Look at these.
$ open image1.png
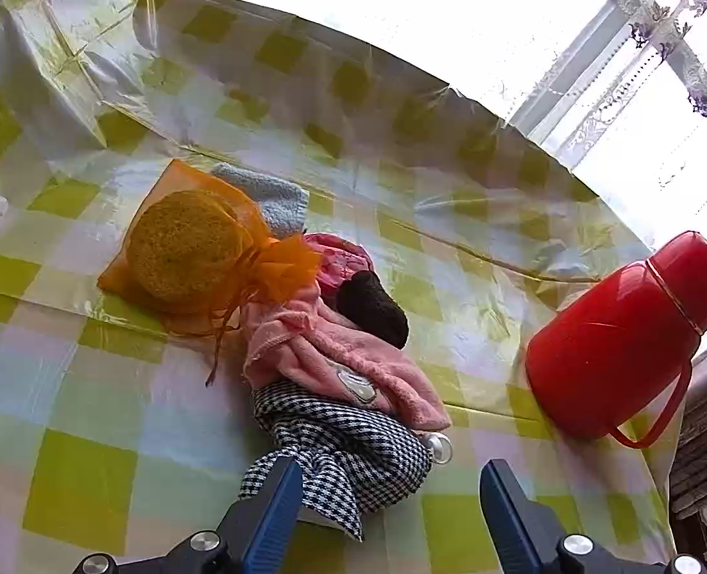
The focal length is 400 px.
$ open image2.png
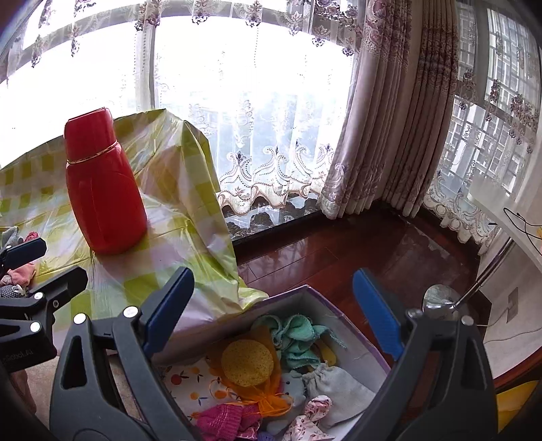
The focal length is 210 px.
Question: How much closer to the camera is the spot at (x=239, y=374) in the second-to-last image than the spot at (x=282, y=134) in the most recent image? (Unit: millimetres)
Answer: 745mm

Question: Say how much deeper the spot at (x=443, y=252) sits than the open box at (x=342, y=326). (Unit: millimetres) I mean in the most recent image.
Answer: ~1030mm

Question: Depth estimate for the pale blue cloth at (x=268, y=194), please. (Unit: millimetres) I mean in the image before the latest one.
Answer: ~302mm

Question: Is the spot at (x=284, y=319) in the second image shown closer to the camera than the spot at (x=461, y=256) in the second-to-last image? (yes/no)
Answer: Yes

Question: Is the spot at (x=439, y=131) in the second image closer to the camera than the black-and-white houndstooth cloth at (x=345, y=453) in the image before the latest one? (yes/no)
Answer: No

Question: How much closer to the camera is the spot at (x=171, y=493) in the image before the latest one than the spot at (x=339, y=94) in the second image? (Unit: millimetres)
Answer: 813mm

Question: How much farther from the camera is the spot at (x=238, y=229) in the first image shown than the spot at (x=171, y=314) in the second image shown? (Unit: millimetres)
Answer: 162mm

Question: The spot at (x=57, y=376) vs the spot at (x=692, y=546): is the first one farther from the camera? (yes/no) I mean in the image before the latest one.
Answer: No

